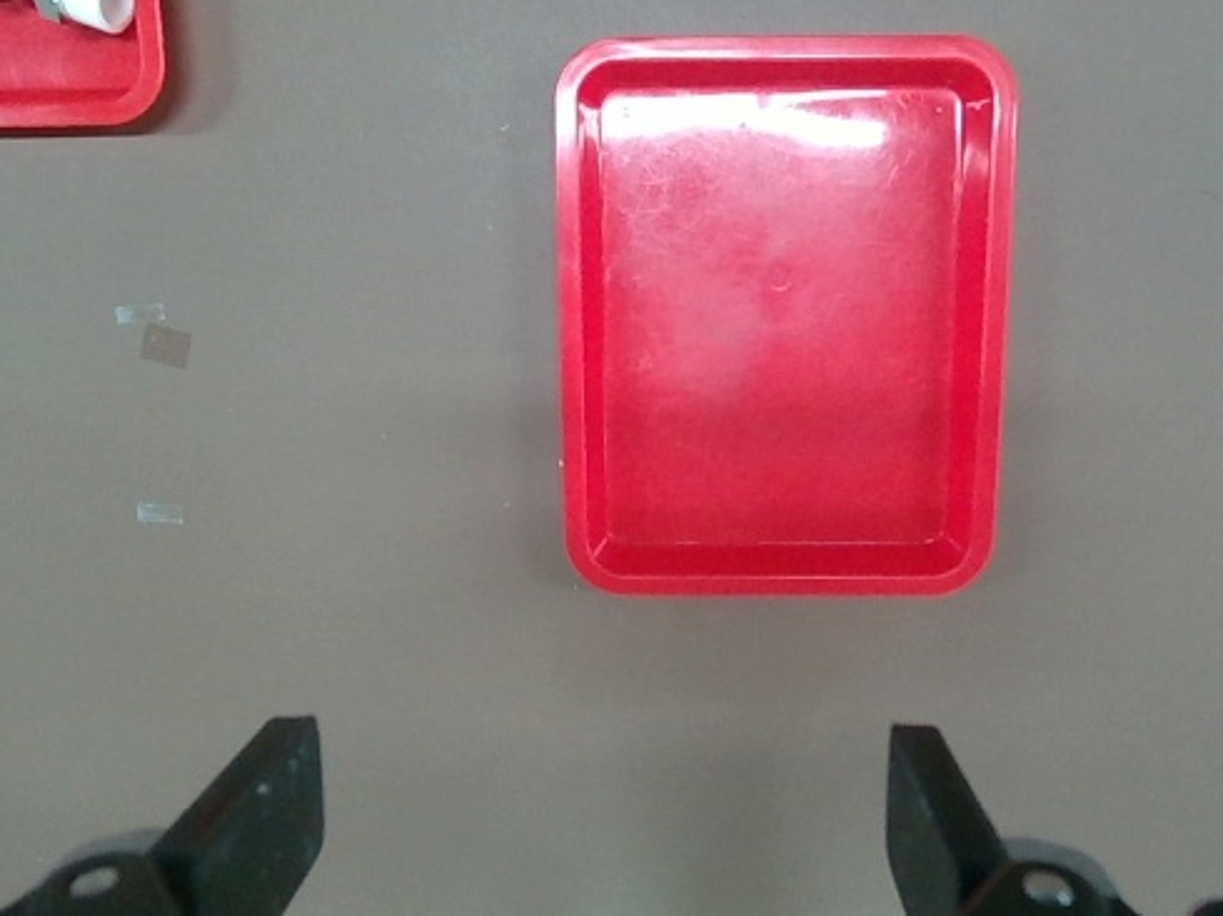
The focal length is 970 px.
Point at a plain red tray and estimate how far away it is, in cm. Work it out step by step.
Pixel: (784, 315)
Edges: (786, 38), (786, 595)
Span in pixels = 595 - 38 = 557 px
Physical span ~ 33.0 cm
Depth = focal length * physical span / span in pixels = 970 * 33.0 / 557 = 57.5 cm
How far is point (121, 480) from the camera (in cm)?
62.9
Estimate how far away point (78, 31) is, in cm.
57.2
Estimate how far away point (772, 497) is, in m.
0.619
